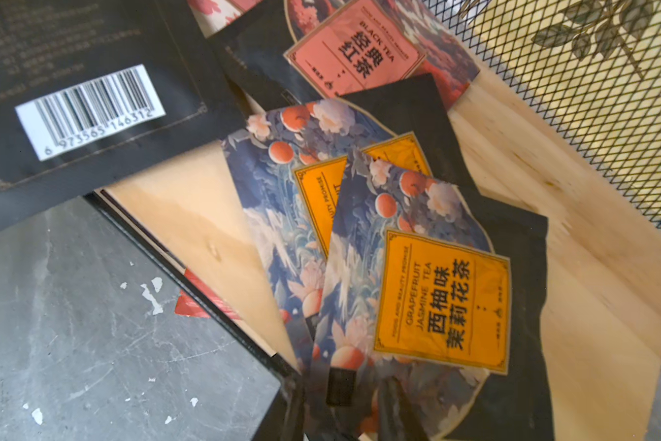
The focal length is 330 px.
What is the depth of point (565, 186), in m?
0.149
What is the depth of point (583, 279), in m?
0.137
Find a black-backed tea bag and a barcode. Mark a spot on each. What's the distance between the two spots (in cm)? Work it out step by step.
Black-backed tea bag: at (67, 78), depth ≈ 9.9 cm
Barcode: at (67, 119), depth ≈ 9.7 cm
Difference in the image plane ≈ 1.2 cm
Depth difference = 9.9 - 9.7 = 0.2 cm
Straight-line distance = √(difference in the image plane² + depth difference²) = √(1.2² + 0.2²) = 1.2 cm
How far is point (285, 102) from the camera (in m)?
0.120
